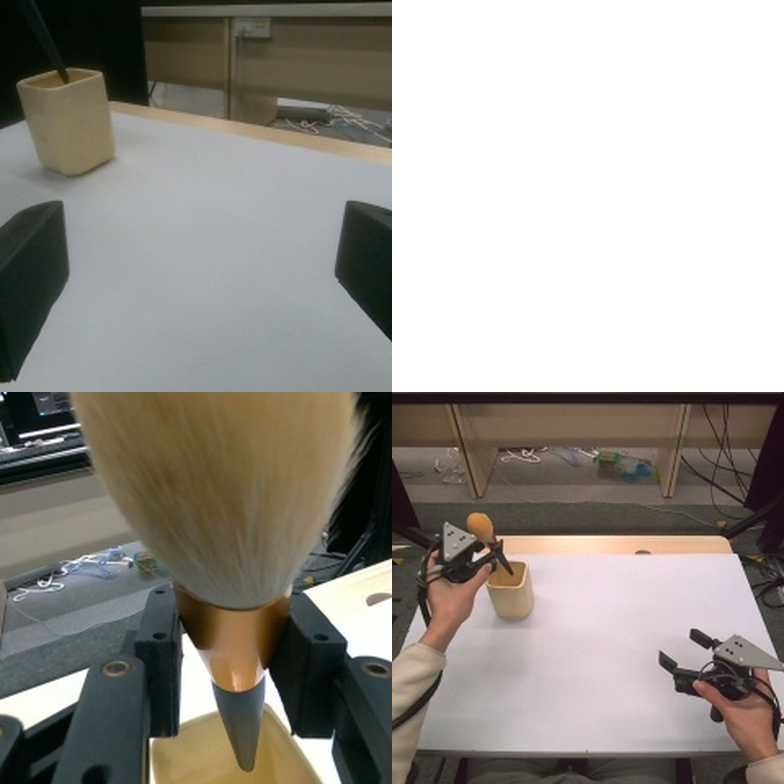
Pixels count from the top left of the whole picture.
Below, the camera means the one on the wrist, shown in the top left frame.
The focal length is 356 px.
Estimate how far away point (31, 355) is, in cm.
22.7
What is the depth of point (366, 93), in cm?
143.5
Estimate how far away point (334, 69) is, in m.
1.45
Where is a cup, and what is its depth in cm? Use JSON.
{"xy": [67, 119], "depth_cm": 38.7}
